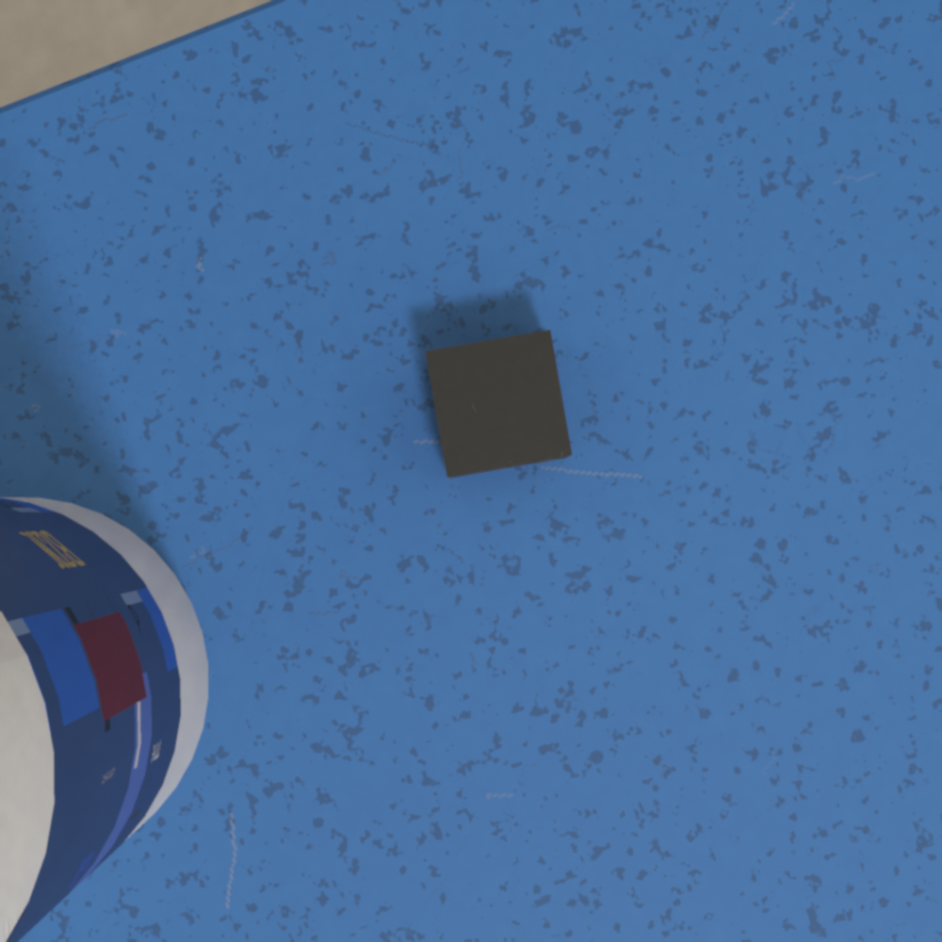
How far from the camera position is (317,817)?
429 mm

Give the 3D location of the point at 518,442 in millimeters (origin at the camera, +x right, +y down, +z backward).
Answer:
(11, -6, -402)

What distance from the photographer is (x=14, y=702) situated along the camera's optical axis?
0.260 metres

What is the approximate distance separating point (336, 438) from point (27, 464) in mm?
74

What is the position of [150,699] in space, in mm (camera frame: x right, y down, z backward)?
(-63, 45, -355)

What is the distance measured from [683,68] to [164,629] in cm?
18.1

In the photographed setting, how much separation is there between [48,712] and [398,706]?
16.2 centimetres

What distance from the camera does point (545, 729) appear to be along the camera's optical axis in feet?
1.408

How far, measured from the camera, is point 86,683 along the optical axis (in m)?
0.304

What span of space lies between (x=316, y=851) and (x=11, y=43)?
1.034 meters

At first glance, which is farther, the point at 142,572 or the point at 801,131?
the point at 801,131

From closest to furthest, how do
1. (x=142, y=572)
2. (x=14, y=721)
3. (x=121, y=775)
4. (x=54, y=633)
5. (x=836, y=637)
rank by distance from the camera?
(x=14, y=721), (x=54, y=633), (x=121, y=775), (x=142, y=572), (x=836, y=637)

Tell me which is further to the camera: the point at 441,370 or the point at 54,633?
the point at 441,370

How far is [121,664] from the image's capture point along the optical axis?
0.335 meters

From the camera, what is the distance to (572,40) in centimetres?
43.3

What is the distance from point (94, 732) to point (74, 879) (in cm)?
3.4

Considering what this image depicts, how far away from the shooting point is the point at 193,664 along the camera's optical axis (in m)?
0.410

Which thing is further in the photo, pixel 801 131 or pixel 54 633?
pixel 801 131

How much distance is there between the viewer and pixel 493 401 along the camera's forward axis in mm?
403

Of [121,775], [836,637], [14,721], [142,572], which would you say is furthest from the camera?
[836,637]

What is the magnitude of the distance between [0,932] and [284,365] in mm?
194

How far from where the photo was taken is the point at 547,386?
0.403 metres

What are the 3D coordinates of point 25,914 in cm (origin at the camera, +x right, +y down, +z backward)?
(-6.9, 6.9, -27.9)
